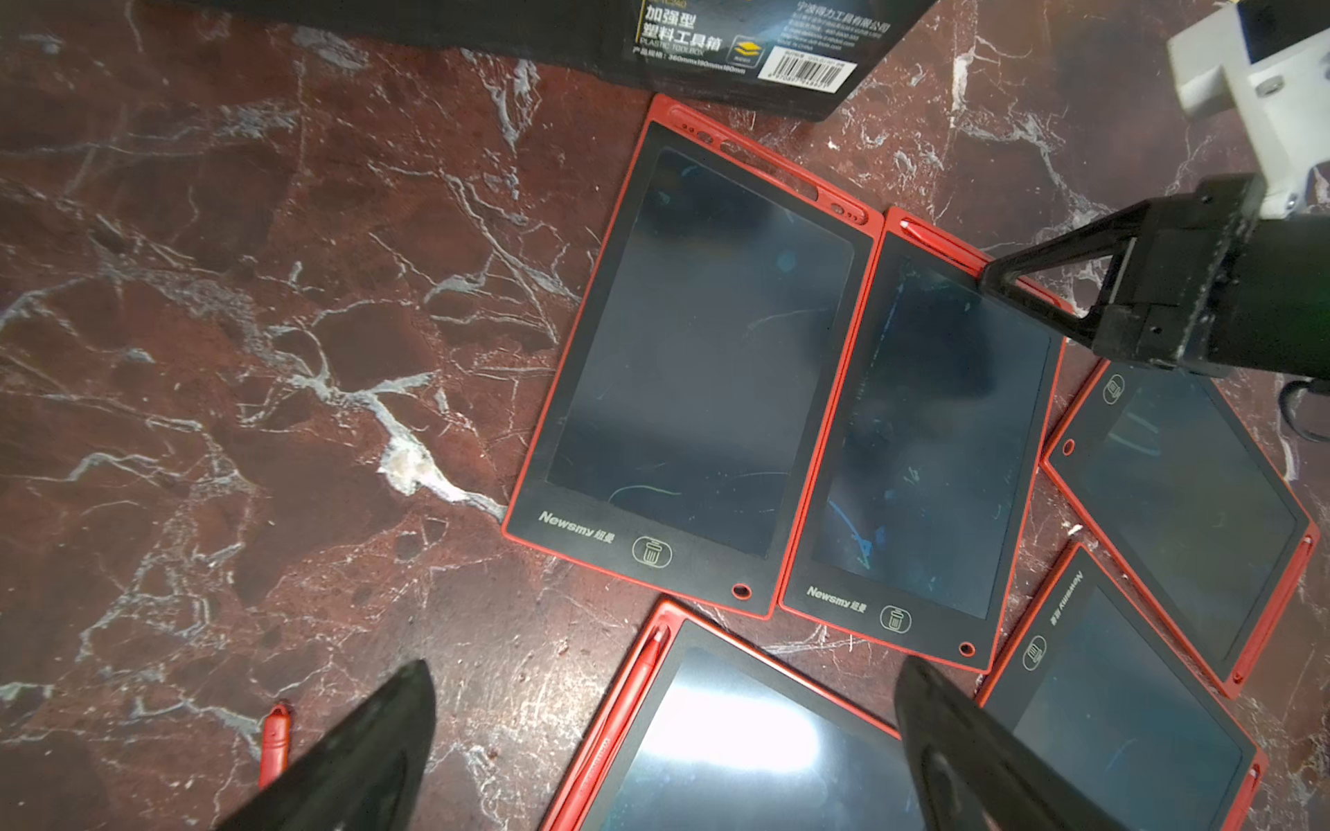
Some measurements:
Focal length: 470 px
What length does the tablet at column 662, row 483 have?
0.225 meters

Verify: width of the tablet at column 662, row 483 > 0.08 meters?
yes

